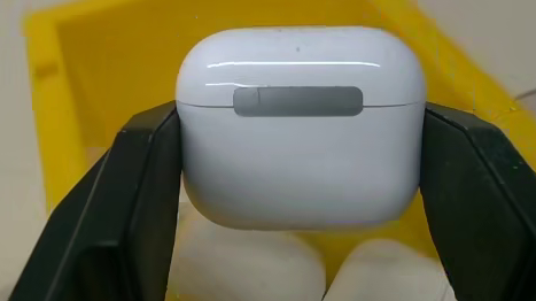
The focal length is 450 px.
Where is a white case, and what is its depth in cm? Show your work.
Position in the image: (301, 124)
Opposite edges: (182, 130), (422, 127)
Apparent size = sqrt((422 - 182)^2 + (130 - 127)^2) = 240 px
True size: about 4.6 cm
Depth = focal length * true size / apparent size = 450 * 4.6 / 240 = 8.6 cm
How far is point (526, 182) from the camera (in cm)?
6.5
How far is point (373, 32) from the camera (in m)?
0.088
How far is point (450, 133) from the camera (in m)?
0.081
